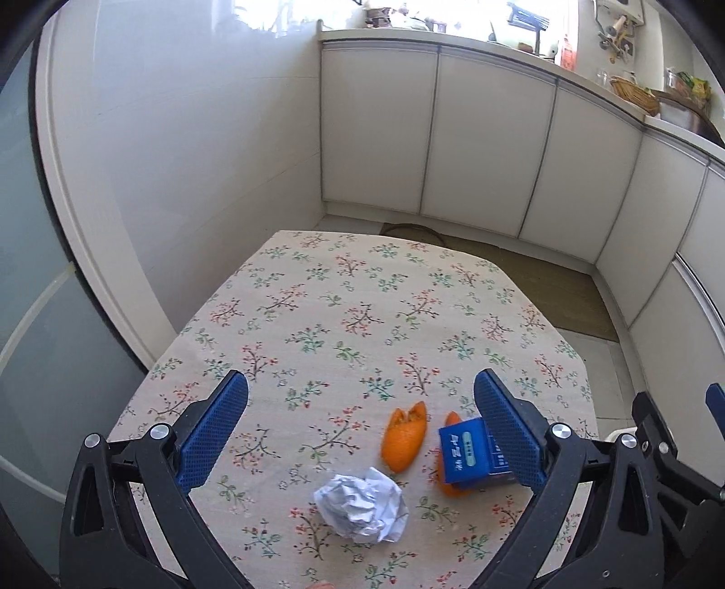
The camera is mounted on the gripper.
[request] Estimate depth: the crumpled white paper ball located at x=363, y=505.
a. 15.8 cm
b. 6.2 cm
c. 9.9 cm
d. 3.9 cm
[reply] a. 15.8 cm
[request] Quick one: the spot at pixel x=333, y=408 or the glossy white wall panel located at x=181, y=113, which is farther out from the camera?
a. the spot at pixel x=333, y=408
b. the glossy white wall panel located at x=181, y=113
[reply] b. the glossy white wall panel located at x=181, y=113
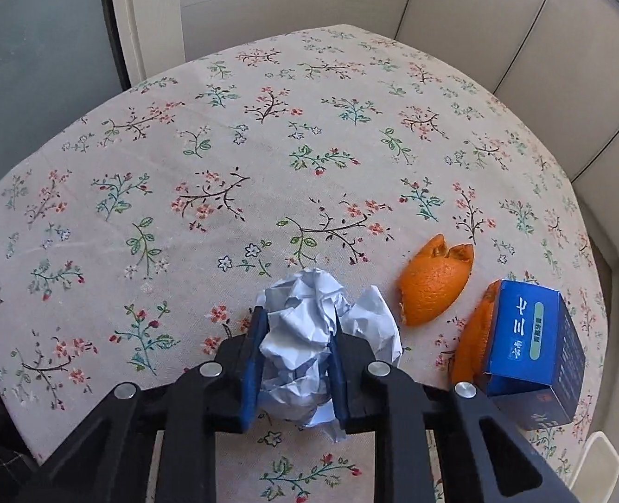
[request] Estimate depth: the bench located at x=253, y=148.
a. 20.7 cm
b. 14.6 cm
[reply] a. 20.7 cm
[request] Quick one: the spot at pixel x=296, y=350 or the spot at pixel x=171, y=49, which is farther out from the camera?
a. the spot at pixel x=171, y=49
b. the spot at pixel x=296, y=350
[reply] a. the spot at pixel x=171, y=49
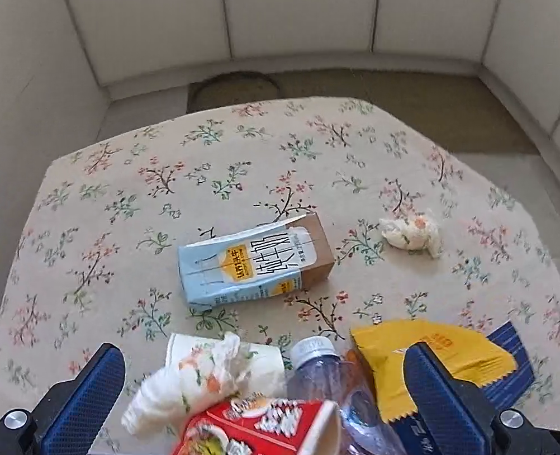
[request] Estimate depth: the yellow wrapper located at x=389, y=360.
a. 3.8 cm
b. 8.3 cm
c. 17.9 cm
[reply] c. 17.9 cm
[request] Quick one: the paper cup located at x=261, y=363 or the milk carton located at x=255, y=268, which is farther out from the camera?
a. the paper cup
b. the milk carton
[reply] b. the milk carton
